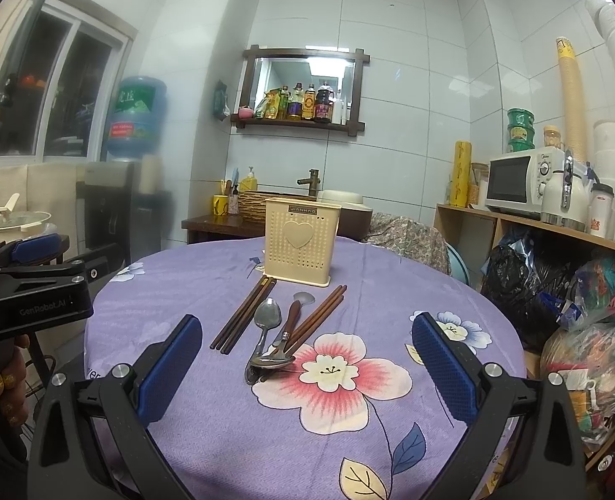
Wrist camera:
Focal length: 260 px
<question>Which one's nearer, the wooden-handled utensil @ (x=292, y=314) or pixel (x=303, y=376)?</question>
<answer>pixel (x=303, y=376)</answer>
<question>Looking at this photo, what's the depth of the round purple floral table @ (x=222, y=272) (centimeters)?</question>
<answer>49.7</answer>
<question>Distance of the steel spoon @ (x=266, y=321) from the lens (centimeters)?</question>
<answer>33.5</answer>
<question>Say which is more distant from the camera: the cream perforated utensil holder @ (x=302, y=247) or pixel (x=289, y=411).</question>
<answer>cream perforated utensil holder @ (x=302, y=247)</answer>
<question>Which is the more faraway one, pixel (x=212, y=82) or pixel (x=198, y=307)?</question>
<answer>pixel (x=212, y=82)</answer>
